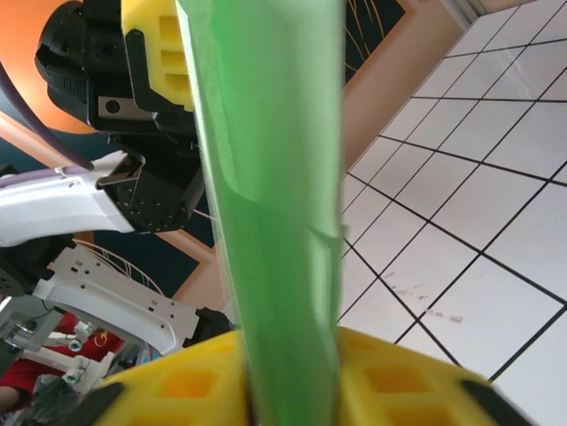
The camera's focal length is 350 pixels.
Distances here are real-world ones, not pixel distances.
Straight-line distance, the spot at (143, 186) to the spot at (279, 145): 0.22 metres.
Comparing how far the spot at (279, 145) and the spot at (359, 261) are from the camera, the farther is the spot at (359, 261).
Along the camera's viewing axis, the green strip at (275, 177) is 0.06 metres out.
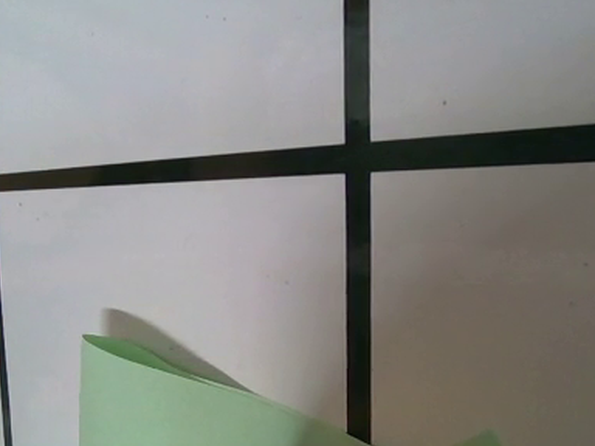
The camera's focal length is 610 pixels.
Straight-line distance, the spot at (84, 30) to the green paper at (169, 432): 0.08 metres.
Along the camera's viewing axis, the green paper at (169, 432) is 0.11 metres out.
